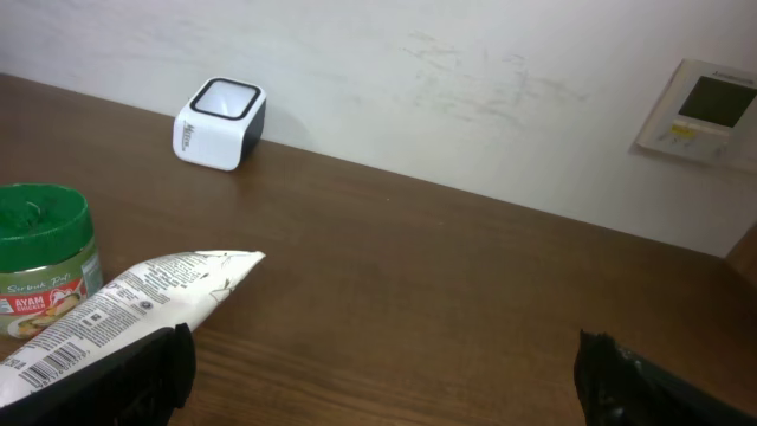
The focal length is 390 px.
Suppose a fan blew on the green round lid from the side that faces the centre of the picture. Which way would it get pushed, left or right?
left
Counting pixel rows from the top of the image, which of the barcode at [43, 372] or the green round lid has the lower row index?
the green round lid
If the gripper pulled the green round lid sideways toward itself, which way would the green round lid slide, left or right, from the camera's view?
right
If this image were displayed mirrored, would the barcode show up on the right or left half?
right
